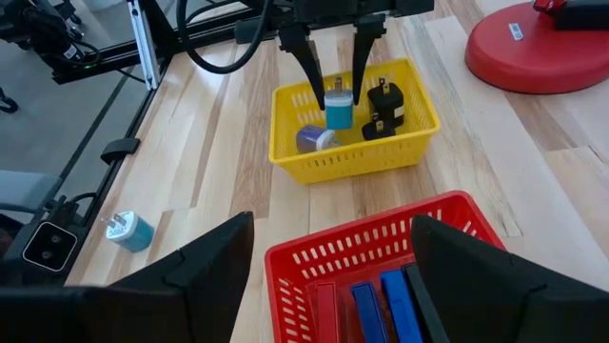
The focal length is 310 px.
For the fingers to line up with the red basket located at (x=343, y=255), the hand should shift 2 cm to the right.
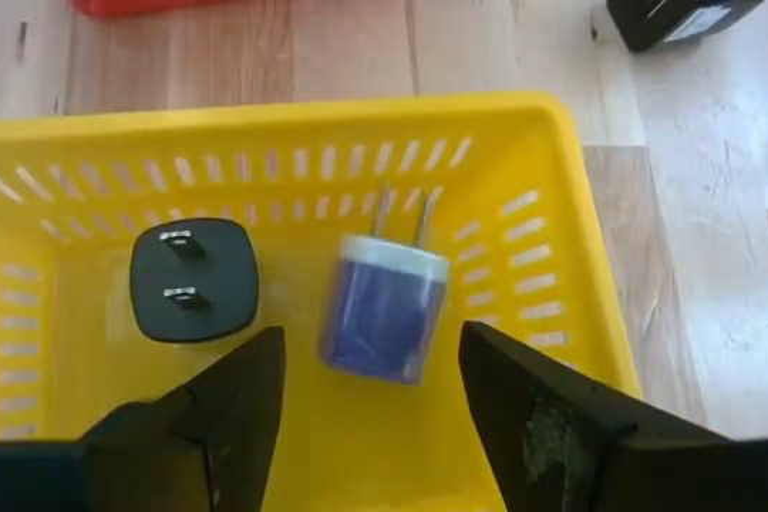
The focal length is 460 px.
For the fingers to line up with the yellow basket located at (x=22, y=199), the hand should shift 9 cm to the left.
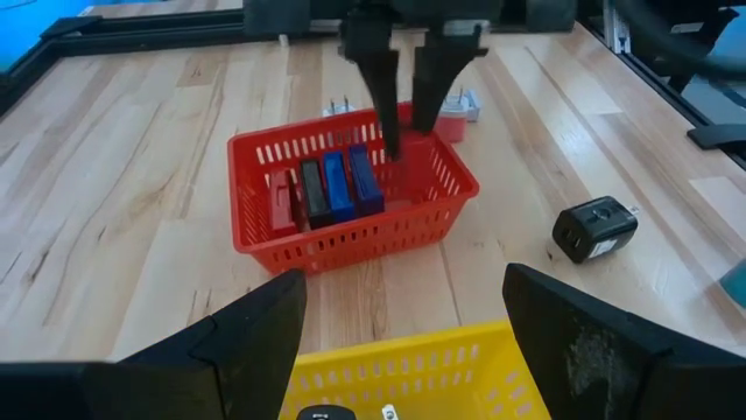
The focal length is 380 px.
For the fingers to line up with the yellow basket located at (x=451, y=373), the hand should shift 3 cm to the right.
